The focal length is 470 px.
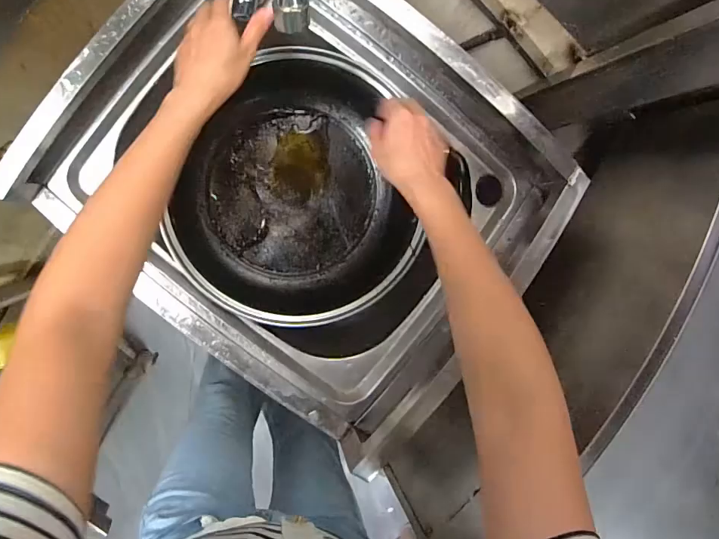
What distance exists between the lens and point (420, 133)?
1.415 ft

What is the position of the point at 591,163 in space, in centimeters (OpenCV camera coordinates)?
(38.0, -15.5, 66.6)

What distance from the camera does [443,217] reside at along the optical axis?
39.8cm

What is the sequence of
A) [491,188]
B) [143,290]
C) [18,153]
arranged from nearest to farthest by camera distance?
[18,153] → [143,290] → [491,188]

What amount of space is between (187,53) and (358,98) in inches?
12.06

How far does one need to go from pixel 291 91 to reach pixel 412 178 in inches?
12.03

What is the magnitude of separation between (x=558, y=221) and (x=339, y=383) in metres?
0.33

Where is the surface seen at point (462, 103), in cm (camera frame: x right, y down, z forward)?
(13.6, -20.5, 55.5)

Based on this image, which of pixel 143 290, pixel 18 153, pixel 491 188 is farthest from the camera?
pixel 491 188

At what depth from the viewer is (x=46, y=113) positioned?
0.38 metres

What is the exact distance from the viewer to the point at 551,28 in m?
0.59

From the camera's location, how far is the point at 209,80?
13.98 inches

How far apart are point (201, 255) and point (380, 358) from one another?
283mm

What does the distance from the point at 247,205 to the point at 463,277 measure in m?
0.37

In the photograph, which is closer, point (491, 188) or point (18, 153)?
point (18, 153)

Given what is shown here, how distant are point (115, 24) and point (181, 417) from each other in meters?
1.08

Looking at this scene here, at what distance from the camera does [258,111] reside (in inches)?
24.78

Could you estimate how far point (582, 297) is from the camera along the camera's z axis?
0.56 meters

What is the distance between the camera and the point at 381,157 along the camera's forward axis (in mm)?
440

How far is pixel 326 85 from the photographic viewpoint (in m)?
0.62

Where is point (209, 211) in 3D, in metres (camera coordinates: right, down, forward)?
(-0.210, -0.080, 0.624)
